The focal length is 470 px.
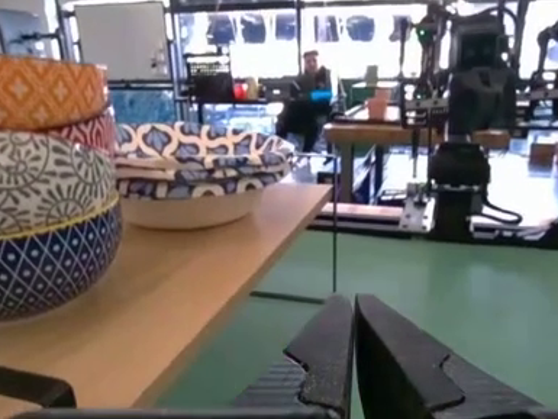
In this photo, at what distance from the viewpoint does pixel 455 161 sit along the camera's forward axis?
2.357ft

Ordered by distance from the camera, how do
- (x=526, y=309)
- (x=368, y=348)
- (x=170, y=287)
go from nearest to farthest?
(x=368, y=348), (x=170, y=287), (x=526, y=309)

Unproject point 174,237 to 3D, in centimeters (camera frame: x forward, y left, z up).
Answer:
(40.0, 8.7, -2.4)

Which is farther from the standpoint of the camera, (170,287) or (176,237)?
(176,237)

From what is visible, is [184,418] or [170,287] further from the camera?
[170,287]

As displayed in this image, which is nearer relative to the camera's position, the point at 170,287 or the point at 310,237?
the point at 170,287

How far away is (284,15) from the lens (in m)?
4.263

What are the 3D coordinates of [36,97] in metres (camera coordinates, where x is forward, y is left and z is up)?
(0.228, 0.113, 0.052)

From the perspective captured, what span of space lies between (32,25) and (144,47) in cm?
93.2

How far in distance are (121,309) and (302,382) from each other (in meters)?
0.242

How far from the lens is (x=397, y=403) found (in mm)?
68

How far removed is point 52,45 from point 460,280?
178.67 inches

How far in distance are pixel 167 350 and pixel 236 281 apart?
0.277 feet

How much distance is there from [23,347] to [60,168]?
9.4 centimetres

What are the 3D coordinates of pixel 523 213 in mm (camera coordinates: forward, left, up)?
(800, -432, -8)

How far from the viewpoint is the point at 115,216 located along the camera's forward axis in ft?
0.932

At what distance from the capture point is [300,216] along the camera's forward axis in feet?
1.469

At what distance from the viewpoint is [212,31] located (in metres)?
4.463

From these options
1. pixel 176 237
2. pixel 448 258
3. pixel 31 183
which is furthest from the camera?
pixel 448 258

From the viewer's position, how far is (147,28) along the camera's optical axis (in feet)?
15.125

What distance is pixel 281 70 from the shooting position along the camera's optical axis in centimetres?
436.4

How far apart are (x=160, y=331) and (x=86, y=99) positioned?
12.9 cm

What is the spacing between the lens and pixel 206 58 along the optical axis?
452.5cm
